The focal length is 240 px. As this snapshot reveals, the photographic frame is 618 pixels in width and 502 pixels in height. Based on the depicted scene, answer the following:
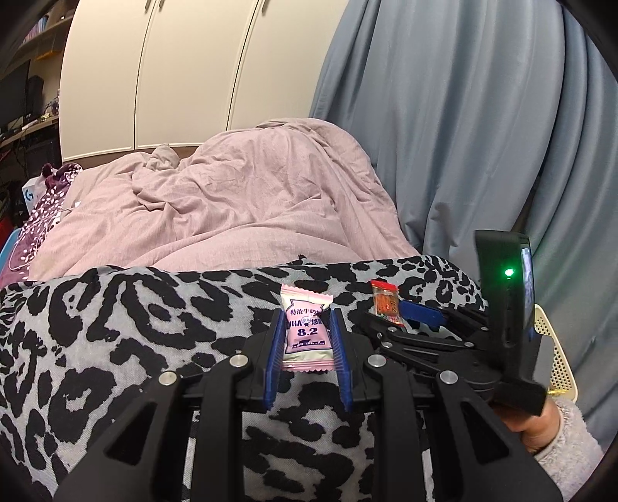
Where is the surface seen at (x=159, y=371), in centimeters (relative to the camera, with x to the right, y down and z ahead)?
(-11.0, 8.6, 13.4)

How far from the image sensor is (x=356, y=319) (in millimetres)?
226

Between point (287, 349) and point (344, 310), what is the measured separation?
4.96 inches

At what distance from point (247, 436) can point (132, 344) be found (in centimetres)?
11.1

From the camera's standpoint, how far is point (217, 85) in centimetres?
77.8

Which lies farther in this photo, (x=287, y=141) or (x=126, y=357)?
(x=287, y=141)

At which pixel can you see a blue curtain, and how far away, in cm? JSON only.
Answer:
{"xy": [464, 135], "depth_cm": 45.8}

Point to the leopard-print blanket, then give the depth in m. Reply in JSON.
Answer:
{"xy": [116, 328], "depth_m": 0.141}

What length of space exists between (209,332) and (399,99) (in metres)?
0.853

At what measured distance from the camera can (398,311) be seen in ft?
0.796

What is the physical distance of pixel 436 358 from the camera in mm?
122

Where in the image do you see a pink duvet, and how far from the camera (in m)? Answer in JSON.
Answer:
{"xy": [232, 201], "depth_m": 0.611}

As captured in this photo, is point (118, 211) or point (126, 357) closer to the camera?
point (126, 357)

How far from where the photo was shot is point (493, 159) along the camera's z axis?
41.8 cm

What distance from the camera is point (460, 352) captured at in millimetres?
120

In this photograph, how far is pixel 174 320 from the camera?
168 millimetres

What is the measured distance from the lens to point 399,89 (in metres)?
0.625

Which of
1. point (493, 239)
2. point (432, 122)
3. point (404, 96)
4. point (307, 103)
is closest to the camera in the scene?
point (493, 239)

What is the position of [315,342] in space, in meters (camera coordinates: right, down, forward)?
(0.004, 0.045, 0.115)

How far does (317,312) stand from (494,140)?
61.5cm
